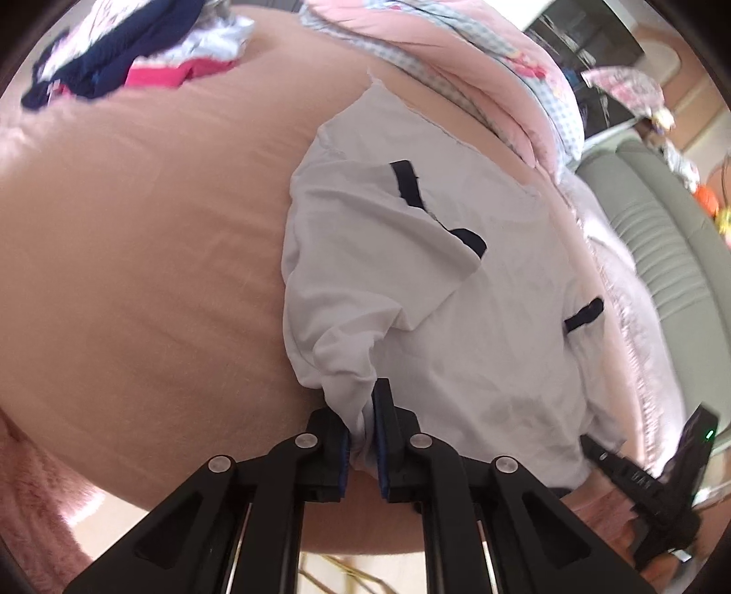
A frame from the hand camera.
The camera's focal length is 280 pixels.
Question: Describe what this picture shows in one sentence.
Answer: A black gripper pinches the edge of a pale garment with black trim laid on a pinkish-tan bed, with folded clothes and bedding behind it and a second black gripper at the right.

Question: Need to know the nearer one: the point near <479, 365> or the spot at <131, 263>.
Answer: spot at <131, 263>

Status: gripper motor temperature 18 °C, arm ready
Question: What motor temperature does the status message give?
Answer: 18 °C

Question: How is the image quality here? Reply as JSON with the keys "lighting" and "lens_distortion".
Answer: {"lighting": "bright enough to see clearly", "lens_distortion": "strong wide-angle curving"}

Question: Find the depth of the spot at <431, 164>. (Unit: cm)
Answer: 26.2

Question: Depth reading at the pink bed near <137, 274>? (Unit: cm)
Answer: 10.4

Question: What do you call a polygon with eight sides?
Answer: A polygon with eight sides is called an octagon.

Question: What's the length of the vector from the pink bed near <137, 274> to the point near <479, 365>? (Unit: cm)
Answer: 20.8

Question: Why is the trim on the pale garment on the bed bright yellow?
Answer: The trim on that garment is black, not bright yellow.

